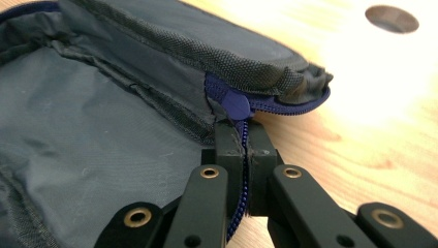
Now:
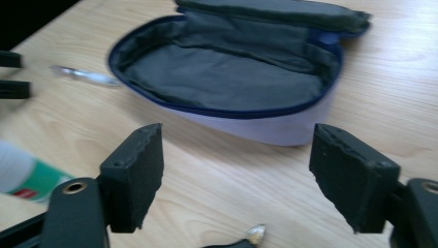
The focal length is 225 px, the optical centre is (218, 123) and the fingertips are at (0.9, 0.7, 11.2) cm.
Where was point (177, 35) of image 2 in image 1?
[54, 34]
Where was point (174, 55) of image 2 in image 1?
[46, 68]
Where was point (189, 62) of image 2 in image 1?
[60, 87]
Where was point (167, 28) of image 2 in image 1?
[37, 22]
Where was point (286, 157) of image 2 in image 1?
out of view
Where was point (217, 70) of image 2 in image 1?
[89, 112]
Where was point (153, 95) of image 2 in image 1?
out of view
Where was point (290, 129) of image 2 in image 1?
out of view
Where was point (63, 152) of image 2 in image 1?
out of view
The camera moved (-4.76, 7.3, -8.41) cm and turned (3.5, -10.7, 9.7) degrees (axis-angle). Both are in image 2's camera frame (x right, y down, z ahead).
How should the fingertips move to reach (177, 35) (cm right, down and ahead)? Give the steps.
Match in image 1: (54, 34)
Lens distortion: small
Corrected for the turn = (54, 34) rotated by (-3.5, 10.7, -9.7) degrees = (104, 80)
Shift in x = 104 - 177 = -73 px
Pixels from centre = 104 - 218 = -114 px
Depth = (focal length * move right - pixels from centre * move ahead) / shift = (225 * (-4.76) - (-114) * (-8.41)) / (-73) = (-1071 - 958.74) / (-73) = -2029.74 / (-73) = 27.8 cm
Right of the camera = (x - centre x) * depth / focal length = (177 - 218) * 27.8 / 225 = -5.1 cm
Down from the camera = (y - centre y) * depth / focal length = (35 - 123) * 27.8 / 225 = -10.9 cm
From the fingertips = (right, down, depth) - fingertips = (-5.1, -10.9, 27.8) - (0.9, 0.7, 11.2) = (-6.0, -11.6, 16.6) cm
Would closing now pinch that exact spot? no
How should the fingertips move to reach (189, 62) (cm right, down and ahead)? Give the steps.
Match in image 1: (60, 87)
Lens distortion: small
Corrected for the turn = (60, 87) rotated by (-3.5, 10.7, -9.7) degrees = (114, 125)
Shift in x = 114 - 189 = -75 px
Pixels from centre = 114 - 218 = -104 px
Depth = (focal length * move right - pixels from centre * move ahead) / shift = (225 * (-4.76) - (-104) * (-8.41)) / (-75) = (-1071 - 874.64) / (-75) = -1945.64 / (-75) = 25.9 cm
Right of the camera = (x - centre x) * depth / focal length = (189 - 218) * 25.9 / 225 = -3.3 cm
Down from the camera = (y - centre y) * depth / focal length = (62 - 123) * 25.9 / 225 = -7.0 cm
From the fingertips = (right, down, depth) - fingertips = (-3.3, -7.0, 25.9) - (0.9, 0.7, 11.2) = (-4.2, -7.7, 14.7) cm
Would closing now pinch that exact spot? no
